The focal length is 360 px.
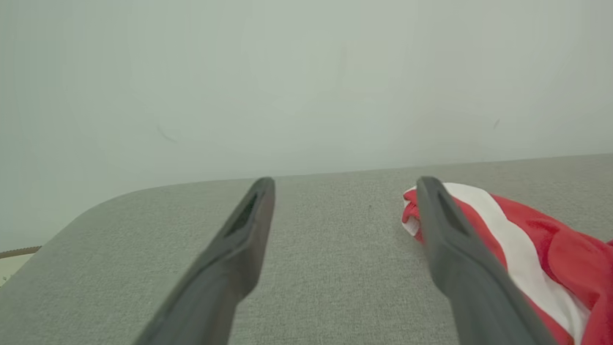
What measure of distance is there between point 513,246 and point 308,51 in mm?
410

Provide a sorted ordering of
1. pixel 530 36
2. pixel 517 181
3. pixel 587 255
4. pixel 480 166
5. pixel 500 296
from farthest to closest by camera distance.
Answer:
pixel 530 36, pixel 480 166, pixel 517 181, pixel 587 255, pixel 500 296

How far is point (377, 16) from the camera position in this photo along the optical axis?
507 mm

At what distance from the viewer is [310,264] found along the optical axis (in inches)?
11.87

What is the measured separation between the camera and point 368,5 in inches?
19.77

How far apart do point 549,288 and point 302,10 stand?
18.07 inches

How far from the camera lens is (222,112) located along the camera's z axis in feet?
1.911

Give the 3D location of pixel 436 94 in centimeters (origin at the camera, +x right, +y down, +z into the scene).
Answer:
(20.6, -12.5, 55.0)

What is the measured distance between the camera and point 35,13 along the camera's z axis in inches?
21.24

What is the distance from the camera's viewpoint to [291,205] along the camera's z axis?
39.2cm

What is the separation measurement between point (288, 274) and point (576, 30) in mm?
559

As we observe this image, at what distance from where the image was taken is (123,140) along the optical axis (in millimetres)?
613

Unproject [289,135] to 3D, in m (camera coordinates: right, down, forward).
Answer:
(-0.028, -0.061, 0.591)

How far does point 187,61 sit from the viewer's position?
0.554m

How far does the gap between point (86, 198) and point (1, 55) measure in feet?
0.857

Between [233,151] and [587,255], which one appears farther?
[233,151]

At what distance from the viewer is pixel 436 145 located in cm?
58.6

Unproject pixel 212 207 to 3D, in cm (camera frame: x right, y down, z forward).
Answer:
(-10.5, 3.9, 41.1)

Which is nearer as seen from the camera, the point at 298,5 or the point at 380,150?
the point at 298,5

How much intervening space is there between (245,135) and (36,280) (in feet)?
1.079

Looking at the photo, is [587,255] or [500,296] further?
[587,255]

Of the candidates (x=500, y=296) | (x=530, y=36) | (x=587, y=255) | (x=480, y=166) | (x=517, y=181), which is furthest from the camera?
(x=530, y=36)

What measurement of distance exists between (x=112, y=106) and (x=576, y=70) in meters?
0.745
